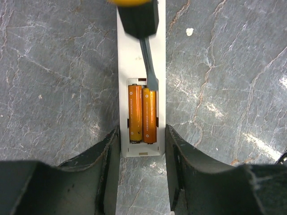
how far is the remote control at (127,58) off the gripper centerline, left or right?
1.1 cm left.
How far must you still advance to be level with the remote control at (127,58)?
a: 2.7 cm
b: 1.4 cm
a
